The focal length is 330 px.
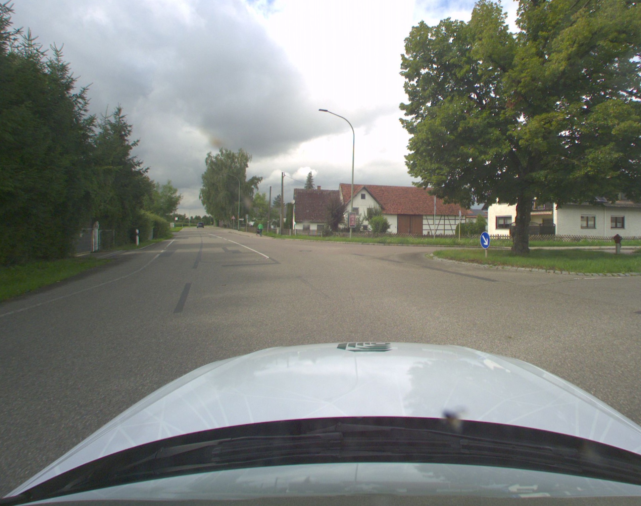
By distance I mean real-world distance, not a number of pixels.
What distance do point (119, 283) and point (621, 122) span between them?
14016 millimetres

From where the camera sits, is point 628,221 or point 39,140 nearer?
point 39,140

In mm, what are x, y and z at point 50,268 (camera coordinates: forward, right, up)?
(12935, -9415, -460)

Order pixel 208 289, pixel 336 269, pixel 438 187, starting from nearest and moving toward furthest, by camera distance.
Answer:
pixel 208 289, pixel 336 269, pixel 438 187

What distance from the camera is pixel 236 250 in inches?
774

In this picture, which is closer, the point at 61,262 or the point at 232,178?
the point at 61,262

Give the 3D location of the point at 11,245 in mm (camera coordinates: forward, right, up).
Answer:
(12028, -9955, 338)

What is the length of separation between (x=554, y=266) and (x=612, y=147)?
4249 millimetres

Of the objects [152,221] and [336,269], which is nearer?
[336,269]

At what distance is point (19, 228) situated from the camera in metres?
11.7

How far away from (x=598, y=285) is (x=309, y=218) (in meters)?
42.7

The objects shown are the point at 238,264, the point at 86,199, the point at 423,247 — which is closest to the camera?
the point at 238,264

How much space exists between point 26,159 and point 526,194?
54.3 ft

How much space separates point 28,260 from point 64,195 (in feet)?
8.29

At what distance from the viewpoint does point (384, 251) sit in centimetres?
1704

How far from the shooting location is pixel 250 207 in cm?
8118

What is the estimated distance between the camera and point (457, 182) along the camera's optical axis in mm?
13178

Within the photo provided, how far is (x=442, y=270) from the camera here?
32.0ft

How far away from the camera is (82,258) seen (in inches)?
684

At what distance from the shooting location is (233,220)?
77.2 metres

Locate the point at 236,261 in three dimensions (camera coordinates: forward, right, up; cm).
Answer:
(1369, -327, -28)

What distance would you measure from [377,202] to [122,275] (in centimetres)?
4191

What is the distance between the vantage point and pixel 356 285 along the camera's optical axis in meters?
7.77
